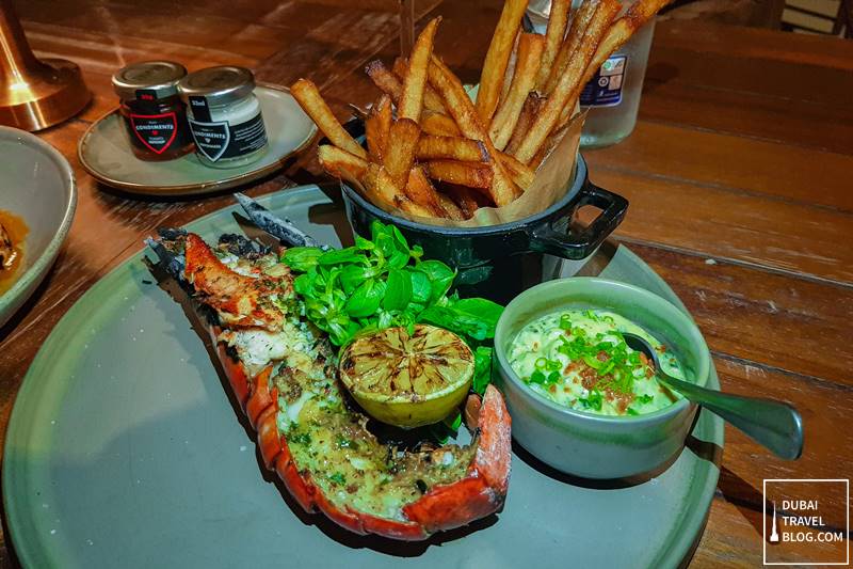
**The gray ceramic plate at (188, 168), length end to end? Round it.**
About 15 cm

**Set the gripper width for the ceramic sauce bowl at (591, 429): how wide is it? Round it.**
About 8 cm

**From this vantage point, how far off is the herb garnish at (388, 294)? Round it.**
About 37 cm

**need width of the lobster shell at (417, 512)
Round it.**
About 7 cm

**Please tell me how long the herb garnish at (388, 294) is. Round it.**
About 10 cm

